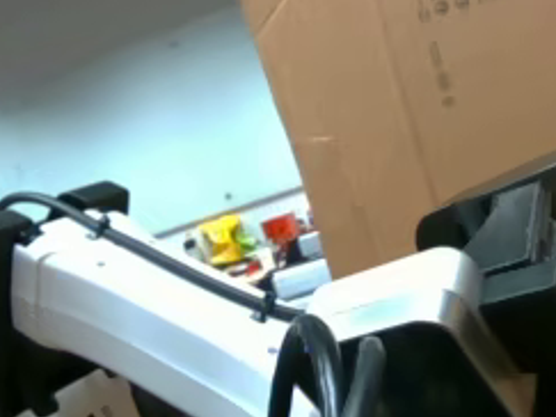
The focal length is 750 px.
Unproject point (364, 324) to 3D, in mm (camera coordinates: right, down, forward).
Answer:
(18, 24, 152)

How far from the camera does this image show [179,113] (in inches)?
142.12

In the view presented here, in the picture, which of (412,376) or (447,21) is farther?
(447,21)

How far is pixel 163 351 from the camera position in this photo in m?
0.320

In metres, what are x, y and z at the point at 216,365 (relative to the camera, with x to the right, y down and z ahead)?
(-0.025, 0.065, 0.306)

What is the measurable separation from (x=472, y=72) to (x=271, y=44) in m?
0.231

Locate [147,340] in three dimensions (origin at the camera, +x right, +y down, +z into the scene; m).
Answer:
(-0.057, 0.058, 0.323)

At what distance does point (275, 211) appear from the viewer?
3605 mm

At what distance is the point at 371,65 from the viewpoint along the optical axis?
86.4 centimetres

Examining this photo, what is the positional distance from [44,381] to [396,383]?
0.874 ft

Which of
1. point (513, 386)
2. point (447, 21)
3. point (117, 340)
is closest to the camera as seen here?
point (513, 386)

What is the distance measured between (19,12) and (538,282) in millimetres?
3836

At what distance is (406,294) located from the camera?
0.499 ft

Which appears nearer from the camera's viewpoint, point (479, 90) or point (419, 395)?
point (419, 395)

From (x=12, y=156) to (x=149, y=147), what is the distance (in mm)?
682

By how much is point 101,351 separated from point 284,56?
59.9 centimetres

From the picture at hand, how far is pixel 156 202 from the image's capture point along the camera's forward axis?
3.650 meters

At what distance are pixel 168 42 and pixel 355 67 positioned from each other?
2.855 m

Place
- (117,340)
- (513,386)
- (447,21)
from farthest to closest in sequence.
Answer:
1. (447,21)
2. (117,340)
3. (513,386)

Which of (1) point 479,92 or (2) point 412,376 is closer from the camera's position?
(2) point 412,376

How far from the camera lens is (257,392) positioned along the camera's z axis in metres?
0.294

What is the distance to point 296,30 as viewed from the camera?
874 millimetres

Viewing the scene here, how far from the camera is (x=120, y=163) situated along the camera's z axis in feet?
11.991
